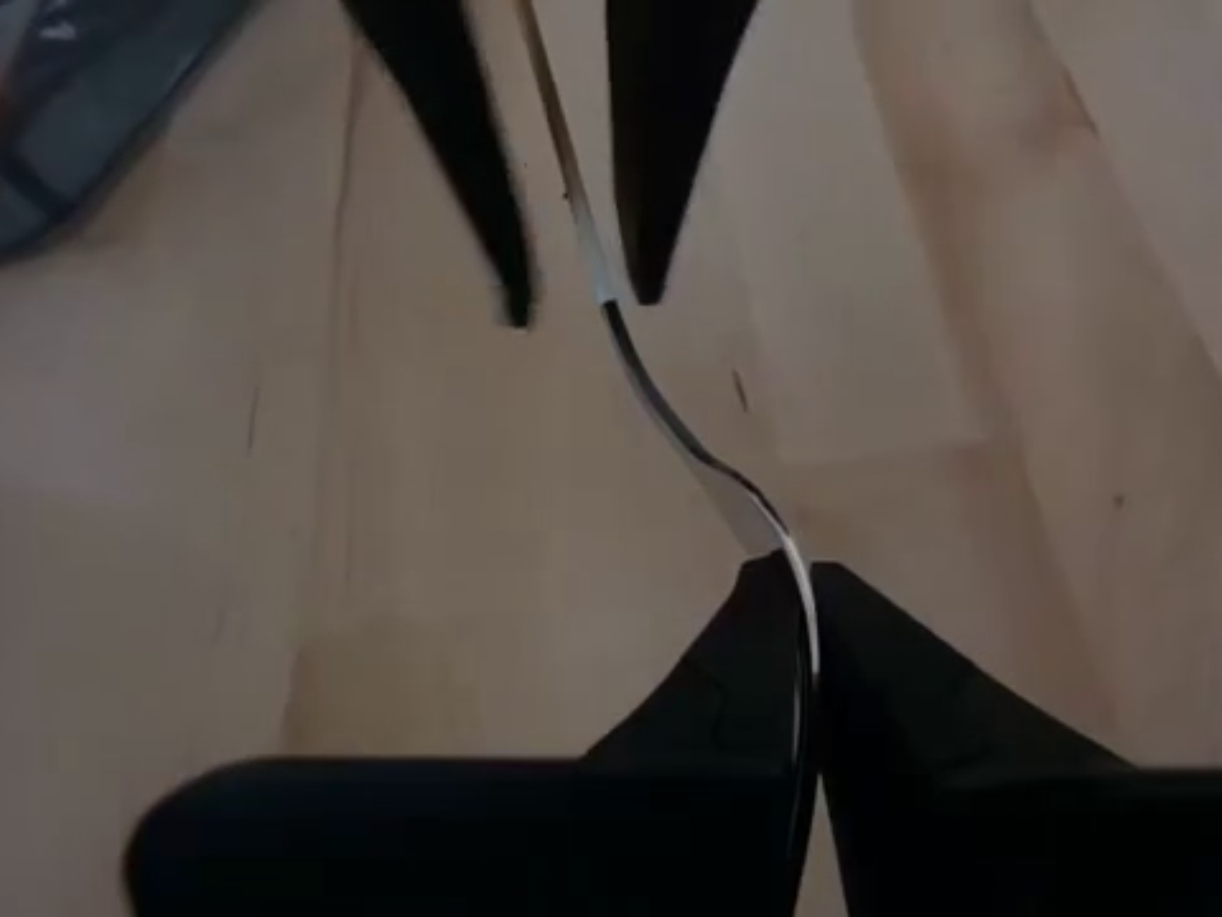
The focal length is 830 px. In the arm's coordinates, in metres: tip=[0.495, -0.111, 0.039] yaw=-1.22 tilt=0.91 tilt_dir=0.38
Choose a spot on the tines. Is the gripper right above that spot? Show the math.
Tines: pixel (803, 592)
Where the gripper would land: (804, 693)
Gap right in the image ~ -0.002 m
Gap up in the image ~ -0.003 m
Image right, in the arm's axes = (cos(yaw), sin(yaw)) = (cos(-1.22), sin(-1.22)) = (0.344, -0.939)
Image up, in the arm's axes = (-sin(yaw), cos(yaw)) = (0.939, 0.344)
Move = gap right * image right + gap up * image up = -0.002 * (0.344, -0.939) + (-0.003) * (0.939, 0.344) = (-0.004, 0.001) m
Target = tip + move = (0.495, -0.111) + (-0.004, 0.001) = (0.491, -0.110) m
Distance to move = sqrt((-0.004)**2 + 0.001**2) = 0.004 m
Lined up (within 0.02 m)? 0.004 < 0.02, so yes
